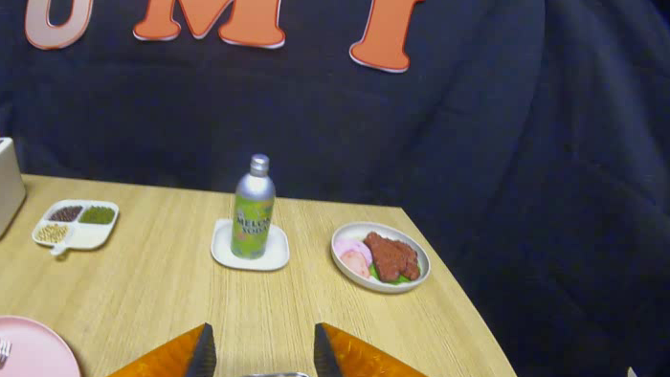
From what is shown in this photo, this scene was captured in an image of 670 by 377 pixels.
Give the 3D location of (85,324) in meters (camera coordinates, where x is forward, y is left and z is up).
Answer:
(0.280, 0.320, -0.211)

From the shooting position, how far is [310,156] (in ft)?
2.586

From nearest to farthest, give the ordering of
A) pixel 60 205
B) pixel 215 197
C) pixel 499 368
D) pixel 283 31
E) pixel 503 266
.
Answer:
pixel 499 368 → pixel 60 205 → pixel 283 31 → pixel 215 197 → pixel 503 266

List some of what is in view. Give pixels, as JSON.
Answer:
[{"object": "pink plate", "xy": [23, 363]}]

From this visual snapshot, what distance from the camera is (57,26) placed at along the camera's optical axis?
453mm

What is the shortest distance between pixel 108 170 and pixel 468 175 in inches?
41.28

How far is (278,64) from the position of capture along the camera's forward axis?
0.642 meters

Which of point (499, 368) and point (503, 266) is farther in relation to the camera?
point (503, 266)

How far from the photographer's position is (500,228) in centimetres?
81.7

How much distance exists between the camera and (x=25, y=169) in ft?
2.170

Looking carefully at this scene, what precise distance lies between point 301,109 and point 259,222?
14.41 inches

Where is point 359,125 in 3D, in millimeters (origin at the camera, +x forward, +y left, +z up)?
(757, -64, 175)

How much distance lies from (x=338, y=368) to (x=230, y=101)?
69.6 cm

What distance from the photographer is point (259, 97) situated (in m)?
0.680

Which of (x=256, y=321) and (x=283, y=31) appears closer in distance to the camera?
(x=256, y=321)

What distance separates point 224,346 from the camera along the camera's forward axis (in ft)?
1.104

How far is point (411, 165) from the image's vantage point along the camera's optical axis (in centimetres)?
84.5

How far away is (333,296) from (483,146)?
2.143ft
